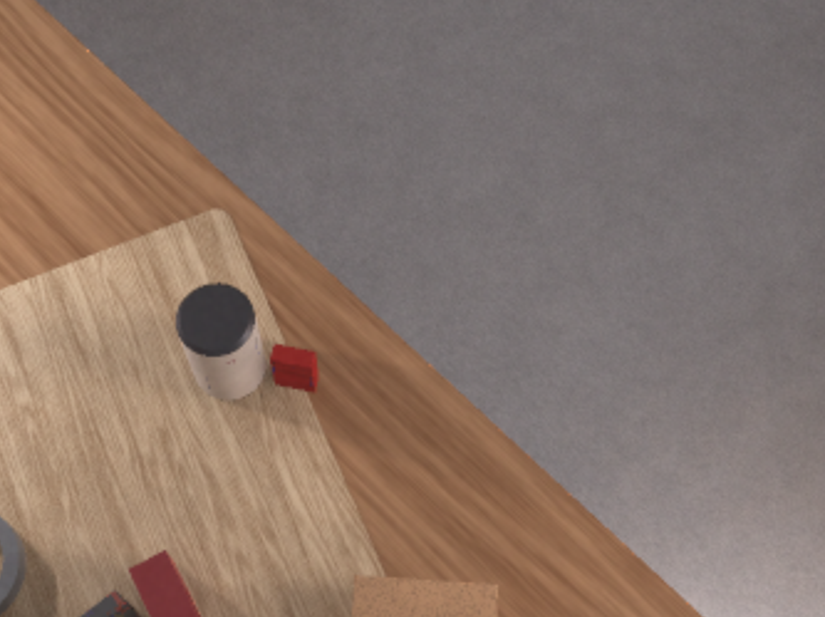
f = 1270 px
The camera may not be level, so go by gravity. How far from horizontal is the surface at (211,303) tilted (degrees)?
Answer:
0
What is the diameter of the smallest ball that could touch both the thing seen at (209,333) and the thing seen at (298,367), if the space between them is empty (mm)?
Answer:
11
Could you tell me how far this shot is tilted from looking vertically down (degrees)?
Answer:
23
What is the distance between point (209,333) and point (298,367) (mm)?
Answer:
93
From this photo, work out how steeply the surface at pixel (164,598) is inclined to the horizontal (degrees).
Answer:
0
